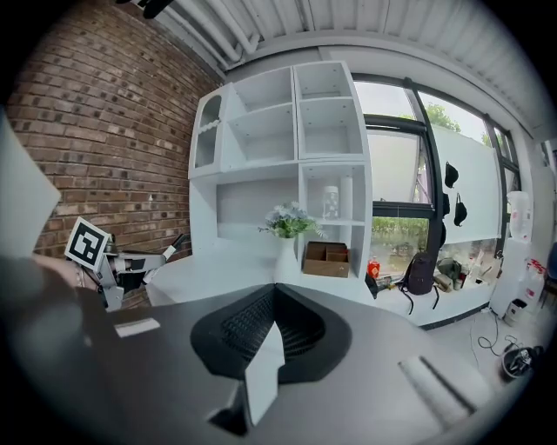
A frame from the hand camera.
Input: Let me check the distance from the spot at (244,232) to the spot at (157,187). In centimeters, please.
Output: 67.2
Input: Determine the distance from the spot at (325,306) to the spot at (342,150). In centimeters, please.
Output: 83.9
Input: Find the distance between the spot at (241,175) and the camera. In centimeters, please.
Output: 72.0
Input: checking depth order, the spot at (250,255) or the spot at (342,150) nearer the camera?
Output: spot at (342,150)
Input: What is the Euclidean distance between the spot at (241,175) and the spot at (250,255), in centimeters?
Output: 50.9
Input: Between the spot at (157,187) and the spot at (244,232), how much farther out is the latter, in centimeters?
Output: 33.5
